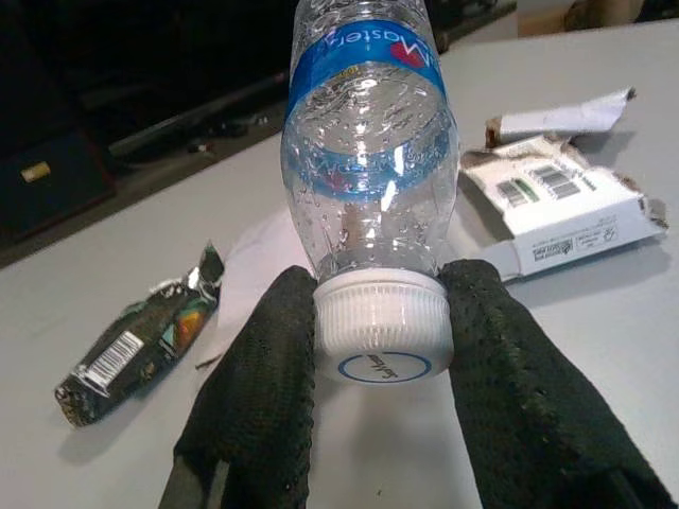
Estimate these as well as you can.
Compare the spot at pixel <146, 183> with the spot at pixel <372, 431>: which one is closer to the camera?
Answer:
The spot at pixel <372, 431>
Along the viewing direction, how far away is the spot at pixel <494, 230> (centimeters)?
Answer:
22.7 cm
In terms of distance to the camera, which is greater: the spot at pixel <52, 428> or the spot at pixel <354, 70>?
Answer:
The spot at pixel <52, 428>
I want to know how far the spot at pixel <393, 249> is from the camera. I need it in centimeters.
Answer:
9.3 cm
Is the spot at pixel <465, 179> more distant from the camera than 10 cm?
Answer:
Yes
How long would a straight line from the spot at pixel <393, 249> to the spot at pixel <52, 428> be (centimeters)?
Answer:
22.4 cm
